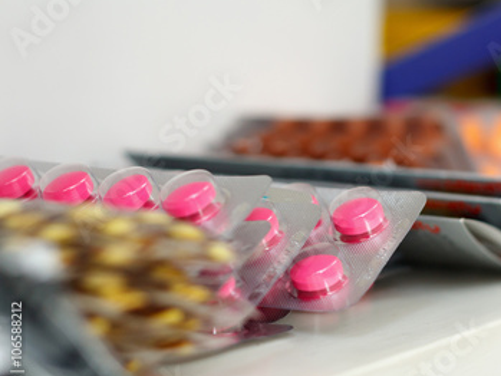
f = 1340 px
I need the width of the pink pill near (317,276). 10 mm.
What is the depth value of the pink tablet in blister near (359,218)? 268 mm.
